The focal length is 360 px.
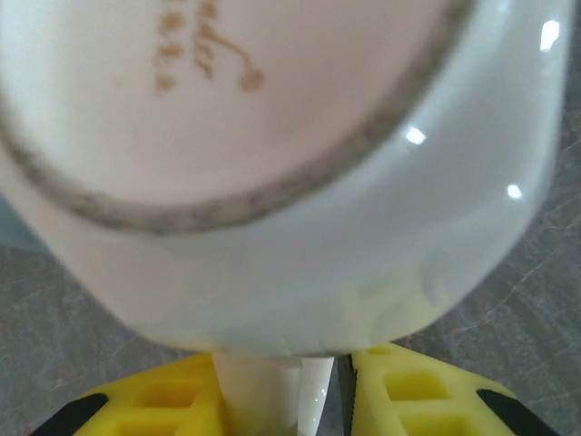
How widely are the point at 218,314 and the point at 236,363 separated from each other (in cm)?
1.8

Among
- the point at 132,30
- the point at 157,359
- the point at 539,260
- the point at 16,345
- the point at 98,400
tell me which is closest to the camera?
the point at 132,30

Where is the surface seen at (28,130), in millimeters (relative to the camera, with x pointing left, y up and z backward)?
(32, 11, -44)

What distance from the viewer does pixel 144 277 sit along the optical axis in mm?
45

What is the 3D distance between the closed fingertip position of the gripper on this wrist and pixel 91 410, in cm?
4.8

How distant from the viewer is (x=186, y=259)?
0.044 m

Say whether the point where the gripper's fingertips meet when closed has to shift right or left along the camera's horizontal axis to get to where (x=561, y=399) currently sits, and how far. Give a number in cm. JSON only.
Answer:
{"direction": "right", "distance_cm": 8.4}

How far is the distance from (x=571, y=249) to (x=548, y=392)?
0.150 feet

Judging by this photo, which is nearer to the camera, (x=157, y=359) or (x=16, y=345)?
(x=157, y=359)

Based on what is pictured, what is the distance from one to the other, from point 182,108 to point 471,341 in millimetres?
118

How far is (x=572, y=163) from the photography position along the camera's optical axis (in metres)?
0.117

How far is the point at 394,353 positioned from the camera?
79 mm

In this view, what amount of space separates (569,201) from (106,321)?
0.183 metres

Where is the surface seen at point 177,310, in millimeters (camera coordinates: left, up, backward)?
(14, -12, -46)

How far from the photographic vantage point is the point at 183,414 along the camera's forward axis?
0.058m

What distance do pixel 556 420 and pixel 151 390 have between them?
0.393ft

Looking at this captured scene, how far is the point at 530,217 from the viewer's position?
11.7 cm

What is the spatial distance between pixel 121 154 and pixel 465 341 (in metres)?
0.120

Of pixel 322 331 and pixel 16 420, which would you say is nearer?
pixel 322 331

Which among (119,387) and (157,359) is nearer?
(119,387)

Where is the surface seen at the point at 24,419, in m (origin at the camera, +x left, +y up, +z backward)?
(0.119, -0.091, -0.161)

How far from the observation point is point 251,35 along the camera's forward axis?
41 millimetres

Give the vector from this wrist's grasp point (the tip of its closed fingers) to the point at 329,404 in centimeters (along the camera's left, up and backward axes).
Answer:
(-1.4, -3.1, -3.3)

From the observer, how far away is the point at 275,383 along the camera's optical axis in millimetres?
61

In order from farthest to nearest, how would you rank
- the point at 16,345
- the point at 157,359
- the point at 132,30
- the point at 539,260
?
the point at 16,345 > the point at 157,359 > the point at 539,260 > the point at 132,30

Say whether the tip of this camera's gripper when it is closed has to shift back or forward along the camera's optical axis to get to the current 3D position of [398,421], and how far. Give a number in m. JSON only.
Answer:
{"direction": "back", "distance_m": 0.038}

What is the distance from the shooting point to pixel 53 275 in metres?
0.167
